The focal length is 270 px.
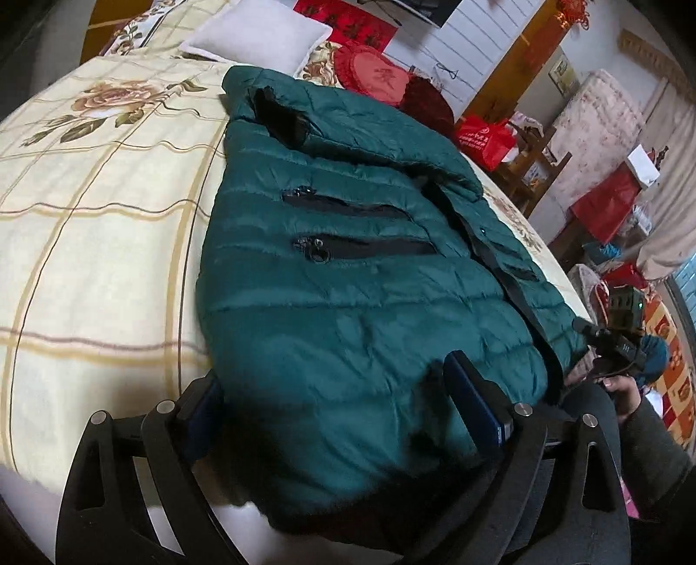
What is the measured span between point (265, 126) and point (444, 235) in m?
0.19

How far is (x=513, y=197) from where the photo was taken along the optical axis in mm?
1302

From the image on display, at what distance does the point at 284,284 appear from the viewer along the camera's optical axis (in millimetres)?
119

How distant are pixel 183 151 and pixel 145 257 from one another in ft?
0.42

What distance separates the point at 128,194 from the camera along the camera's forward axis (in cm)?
13.5

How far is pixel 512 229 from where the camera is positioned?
0.54 m

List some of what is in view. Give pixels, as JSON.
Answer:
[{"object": "pillow", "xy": [260, 37]}, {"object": "floral bedspread", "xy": [100, 226]}]

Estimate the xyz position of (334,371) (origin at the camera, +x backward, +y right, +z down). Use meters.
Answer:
(-0.098, -0.004, 0.033)

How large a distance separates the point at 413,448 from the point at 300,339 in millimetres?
64

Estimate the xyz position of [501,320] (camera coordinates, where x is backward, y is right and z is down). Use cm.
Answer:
(-16.5, 11.1, 2.5)

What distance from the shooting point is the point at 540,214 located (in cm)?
147.2

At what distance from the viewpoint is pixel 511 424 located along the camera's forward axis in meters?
0.06

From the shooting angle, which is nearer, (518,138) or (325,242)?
(325,242)

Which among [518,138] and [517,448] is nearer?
[517,448]

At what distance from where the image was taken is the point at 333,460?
79 mm

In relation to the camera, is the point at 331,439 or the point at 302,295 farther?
the point at 302,295

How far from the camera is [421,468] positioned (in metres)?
0.09

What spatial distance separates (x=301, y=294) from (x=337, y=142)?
0.15m
